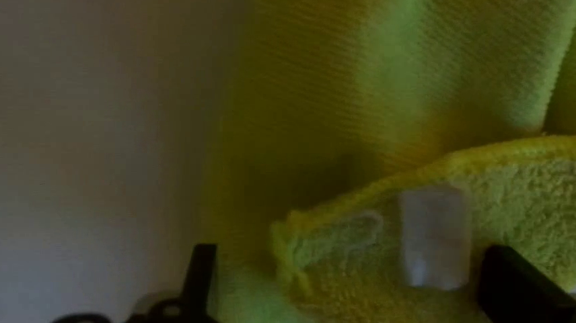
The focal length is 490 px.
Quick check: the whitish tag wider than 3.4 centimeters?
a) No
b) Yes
a
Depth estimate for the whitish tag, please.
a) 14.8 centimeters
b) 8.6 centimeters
a
